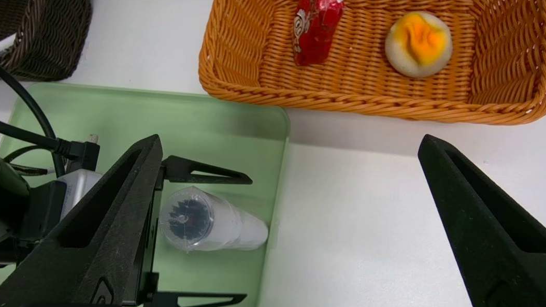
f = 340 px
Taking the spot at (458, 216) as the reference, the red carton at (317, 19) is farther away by 8.3 inches.
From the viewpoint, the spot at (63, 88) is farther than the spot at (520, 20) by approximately 5.8 inches.
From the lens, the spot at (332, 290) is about 12.7 inches away.
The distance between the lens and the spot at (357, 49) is 14.9 inches.
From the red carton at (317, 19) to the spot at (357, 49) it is 3.7 inches.
